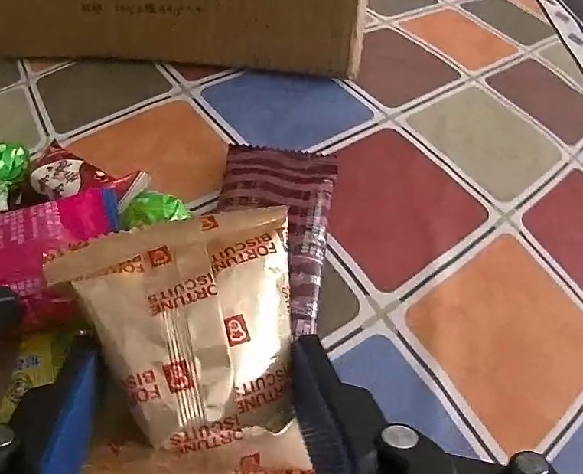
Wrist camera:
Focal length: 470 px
> nearer the camera? pixel (x=341, y=356) or pixel (x=311, y=30)
Use a full sentence.
Between pixel (x=341, y=356) and pixel (x=311, y=30), the one more in the foreground is pixel (x=341, y=356).
> I'd like the distance from the camera to pixel (x=574, y=132). Roughly is fine. Use a full sentence.
The distance between the lens and pixel (x=574, y=132) is 23 cm.
> distance camera pixel (x=542, y=427)
Roughly is fine. Use a full sentence.
The photo places pixel (x=542, y=427) at a depth of 13 cm.
